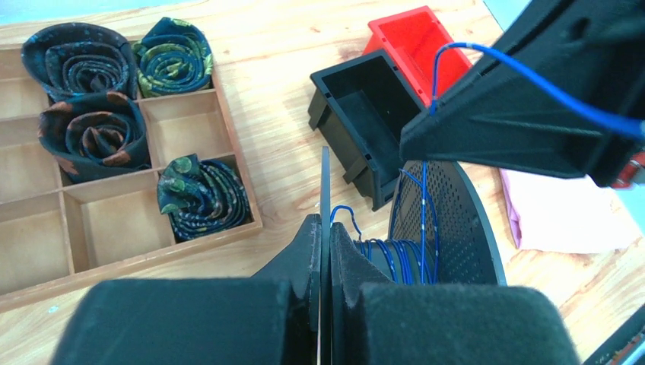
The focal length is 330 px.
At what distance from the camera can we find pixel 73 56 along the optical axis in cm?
35.7

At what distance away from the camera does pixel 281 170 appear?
1.406 feet

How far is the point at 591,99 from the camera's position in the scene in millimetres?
128

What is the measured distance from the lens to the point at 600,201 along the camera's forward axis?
54.3cm

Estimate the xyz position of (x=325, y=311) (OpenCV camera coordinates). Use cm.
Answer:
(-0.1, 3.4, 9.0)

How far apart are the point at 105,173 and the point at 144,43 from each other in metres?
0.165

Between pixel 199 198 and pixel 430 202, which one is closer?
pixel 430 202

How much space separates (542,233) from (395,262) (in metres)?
0.415

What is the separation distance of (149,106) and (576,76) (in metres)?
0.389

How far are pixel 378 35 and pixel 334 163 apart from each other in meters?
0.187

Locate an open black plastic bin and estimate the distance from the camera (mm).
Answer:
[366, 106], 495 mm

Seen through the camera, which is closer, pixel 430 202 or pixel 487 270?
pixel 487 270

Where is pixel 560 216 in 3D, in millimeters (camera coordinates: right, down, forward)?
(357, 47, 499)

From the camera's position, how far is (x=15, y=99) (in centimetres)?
36.4

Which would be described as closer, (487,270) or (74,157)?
(487,270)

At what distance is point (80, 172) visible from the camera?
308 mm

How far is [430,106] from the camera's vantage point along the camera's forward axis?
0.152m

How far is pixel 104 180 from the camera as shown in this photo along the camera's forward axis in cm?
32.2
